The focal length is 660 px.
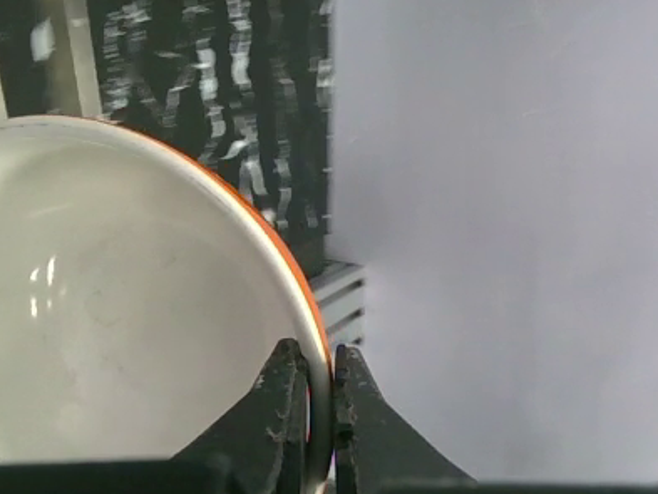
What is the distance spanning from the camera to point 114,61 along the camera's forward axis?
332 mm

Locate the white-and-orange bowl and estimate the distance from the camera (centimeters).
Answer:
(82, 300), 16.7 centimeters

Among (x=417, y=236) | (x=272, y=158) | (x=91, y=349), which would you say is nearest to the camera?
(x=91, y=349)

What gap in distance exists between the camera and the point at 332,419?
0.12 metres

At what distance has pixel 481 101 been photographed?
0.53 m

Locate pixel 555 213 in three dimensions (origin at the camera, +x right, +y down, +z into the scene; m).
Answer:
(0.182, -0.027, 0.525)

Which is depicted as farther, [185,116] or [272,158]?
[272,158]

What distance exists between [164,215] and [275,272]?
1.51 inches

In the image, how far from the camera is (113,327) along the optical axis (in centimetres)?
16.7

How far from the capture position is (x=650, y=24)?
1.522 feet

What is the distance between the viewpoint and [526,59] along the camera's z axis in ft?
1.66

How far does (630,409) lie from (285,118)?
370mm

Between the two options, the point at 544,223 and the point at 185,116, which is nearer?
the point at 185,116

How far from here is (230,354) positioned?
0.16m

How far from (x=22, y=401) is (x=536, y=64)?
449 mm

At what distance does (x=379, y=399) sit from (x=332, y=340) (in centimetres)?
47.8

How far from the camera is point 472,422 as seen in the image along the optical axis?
60.7 centimetres

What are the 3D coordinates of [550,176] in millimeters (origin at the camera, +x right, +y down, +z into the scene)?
(175, -56, 520)
